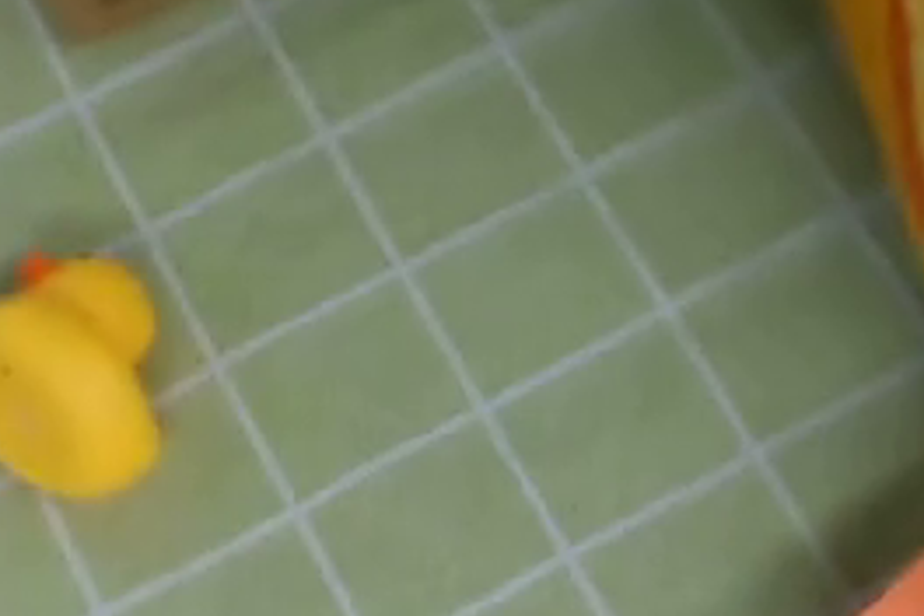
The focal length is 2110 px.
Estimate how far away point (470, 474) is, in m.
0.47
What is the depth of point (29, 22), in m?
0.53
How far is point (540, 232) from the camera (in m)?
0.49
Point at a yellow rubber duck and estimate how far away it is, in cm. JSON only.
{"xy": [50, 355], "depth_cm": 44.9}
